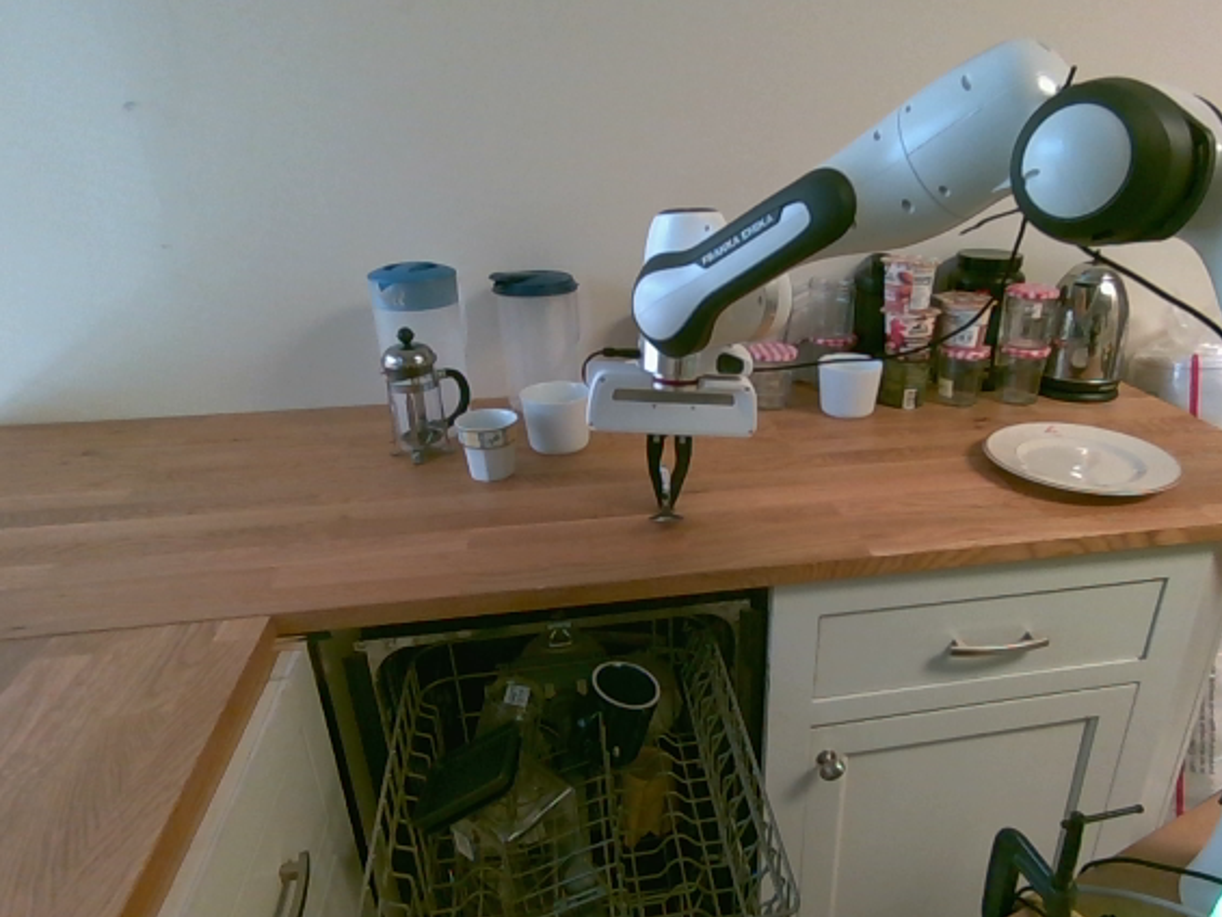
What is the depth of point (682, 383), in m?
0.980
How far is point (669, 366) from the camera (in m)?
0.959
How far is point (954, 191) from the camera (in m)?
0.680
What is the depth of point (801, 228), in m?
0.724
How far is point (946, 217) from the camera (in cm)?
70.6
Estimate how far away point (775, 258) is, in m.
0.741
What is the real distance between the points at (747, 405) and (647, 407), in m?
0.115
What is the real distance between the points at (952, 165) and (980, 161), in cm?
2.1
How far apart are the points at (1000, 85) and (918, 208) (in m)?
0.106
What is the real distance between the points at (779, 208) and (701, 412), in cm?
32.1
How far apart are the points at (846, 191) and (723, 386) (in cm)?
32.3
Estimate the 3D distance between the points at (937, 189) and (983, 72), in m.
0.086
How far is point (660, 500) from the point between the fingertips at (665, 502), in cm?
1.5
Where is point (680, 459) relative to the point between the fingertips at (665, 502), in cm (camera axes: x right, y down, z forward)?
1.9, -5.2, -3.4
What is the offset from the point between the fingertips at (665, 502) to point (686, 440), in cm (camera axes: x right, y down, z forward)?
2.7, -7.5, -4.4
